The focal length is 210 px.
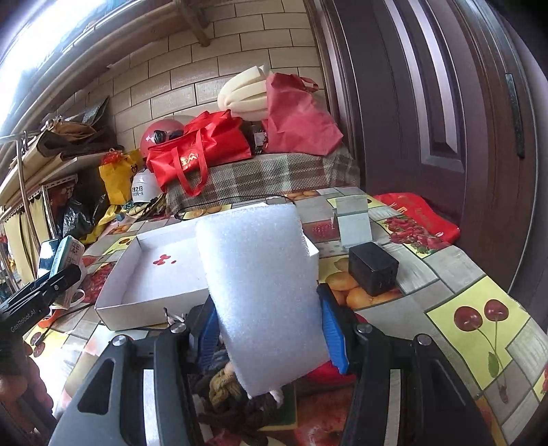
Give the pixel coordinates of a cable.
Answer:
(237, 197)

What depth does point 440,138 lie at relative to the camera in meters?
0.443

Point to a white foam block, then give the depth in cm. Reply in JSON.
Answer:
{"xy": [260, 292], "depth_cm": 8.9}

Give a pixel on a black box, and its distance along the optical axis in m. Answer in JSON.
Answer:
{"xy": [373, 271], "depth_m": 0.210}

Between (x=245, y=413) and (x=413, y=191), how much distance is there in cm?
82.4

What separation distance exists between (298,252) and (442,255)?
0.274m

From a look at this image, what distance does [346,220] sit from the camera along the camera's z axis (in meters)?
0.332

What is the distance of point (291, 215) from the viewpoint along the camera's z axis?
99mm

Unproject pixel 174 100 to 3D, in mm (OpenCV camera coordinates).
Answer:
(-521, -704, 881)

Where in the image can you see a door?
(445,120)

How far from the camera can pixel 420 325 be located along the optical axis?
161mm

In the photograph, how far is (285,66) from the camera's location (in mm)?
843

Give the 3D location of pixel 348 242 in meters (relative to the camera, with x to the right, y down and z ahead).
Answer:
(0.126, 0.016, 0.331)

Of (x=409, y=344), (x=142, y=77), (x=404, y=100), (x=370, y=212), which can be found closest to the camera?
(x=409, y=344)

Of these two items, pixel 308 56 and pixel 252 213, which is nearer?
pixel 252 213

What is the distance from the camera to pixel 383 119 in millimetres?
619

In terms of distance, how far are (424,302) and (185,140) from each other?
0.826m

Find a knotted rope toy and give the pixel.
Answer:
[223,388]

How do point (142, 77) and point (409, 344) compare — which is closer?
point (409, 344)

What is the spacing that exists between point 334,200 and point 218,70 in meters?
0.931

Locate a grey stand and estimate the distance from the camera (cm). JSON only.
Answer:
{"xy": [353, 223], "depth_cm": 33.0}

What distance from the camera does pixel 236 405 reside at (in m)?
0.097

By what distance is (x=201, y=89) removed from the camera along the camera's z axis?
0.872m
